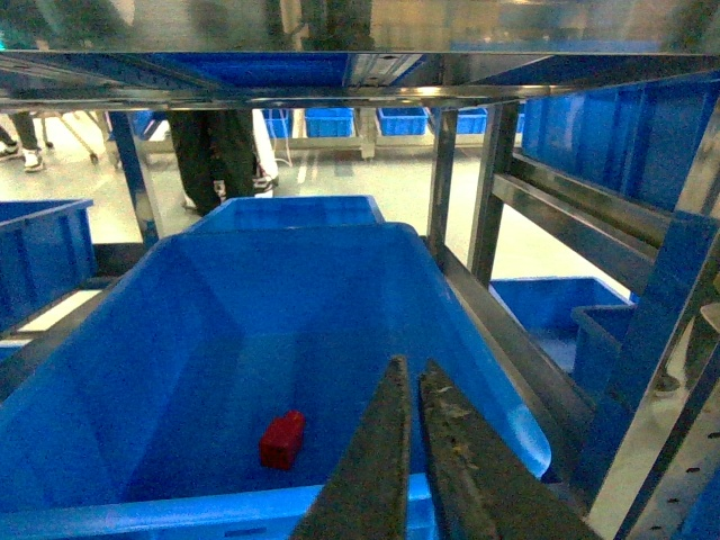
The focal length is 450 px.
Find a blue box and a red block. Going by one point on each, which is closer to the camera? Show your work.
Blue box: at (278, 213), depth: about 109.0 cm
Red block: at (281, 443), depth: about 43.4 cm
Depths: 43.4 < 109.0
Closer: red block
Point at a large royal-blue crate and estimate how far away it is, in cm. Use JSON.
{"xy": [46, 244], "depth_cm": 92.0}
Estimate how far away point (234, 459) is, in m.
0.466
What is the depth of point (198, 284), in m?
0.624
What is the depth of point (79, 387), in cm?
35.5
